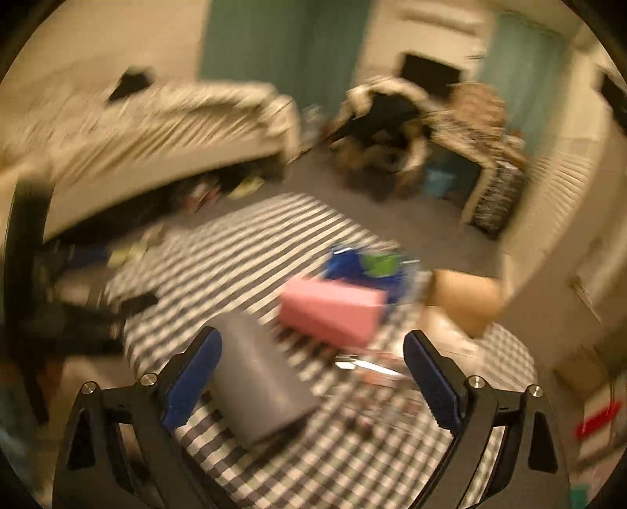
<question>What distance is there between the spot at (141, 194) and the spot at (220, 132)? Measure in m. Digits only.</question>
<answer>0.691</answer>
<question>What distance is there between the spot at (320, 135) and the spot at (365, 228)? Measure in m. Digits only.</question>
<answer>1.667</answer>
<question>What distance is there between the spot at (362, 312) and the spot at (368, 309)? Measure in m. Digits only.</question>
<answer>0.006</answer>
